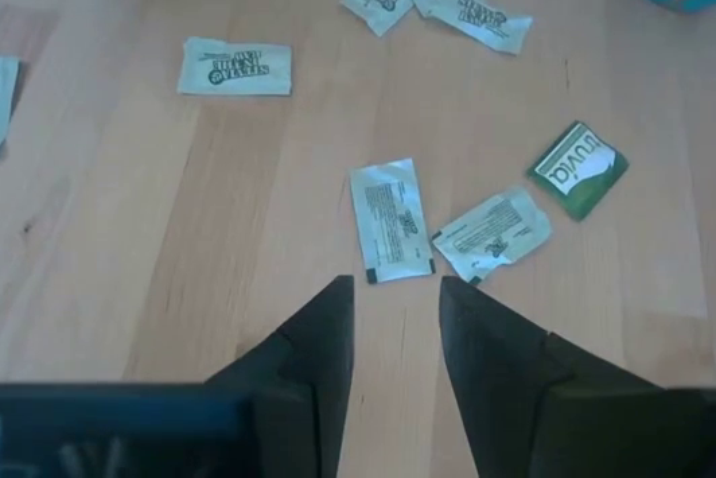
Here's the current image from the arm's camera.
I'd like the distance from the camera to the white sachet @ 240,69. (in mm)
Close to 246 millimeters.
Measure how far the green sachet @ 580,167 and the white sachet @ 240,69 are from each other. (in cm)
Around 20.0 centimeters.
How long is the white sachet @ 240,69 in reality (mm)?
Somewhere around 60 millimeters.
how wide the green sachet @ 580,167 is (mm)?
About 39 millimeters.
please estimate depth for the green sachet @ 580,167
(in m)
Depth: 0.245 meters.
